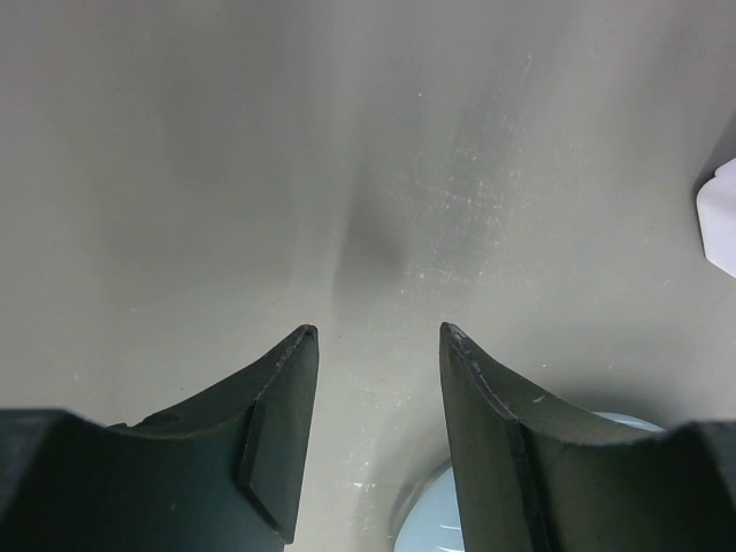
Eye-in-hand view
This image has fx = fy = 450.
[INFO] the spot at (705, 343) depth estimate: 8.2 inches
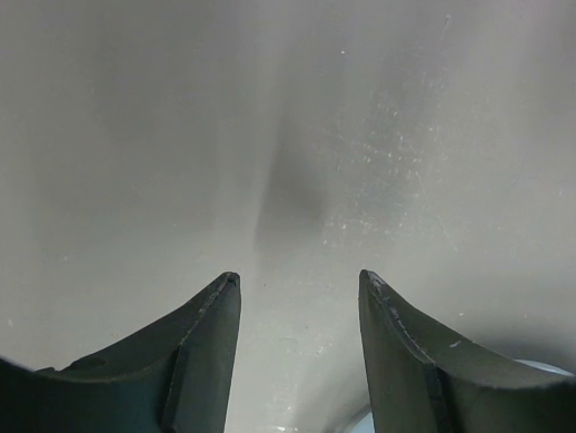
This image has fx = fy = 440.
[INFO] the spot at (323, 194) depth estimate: 6.5 inches
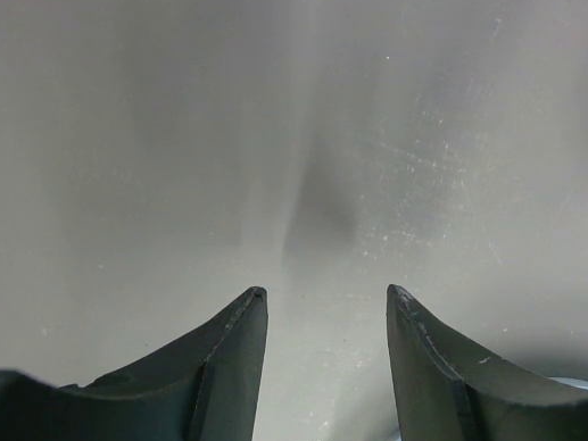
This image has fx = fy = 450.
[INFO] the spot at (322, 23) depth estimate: 5.4 inches
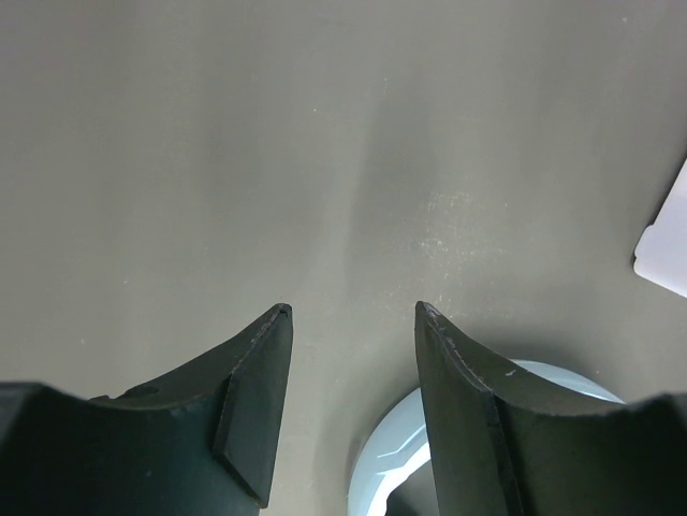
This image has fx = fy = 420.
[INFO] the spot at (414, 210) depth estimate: 8.5 inches
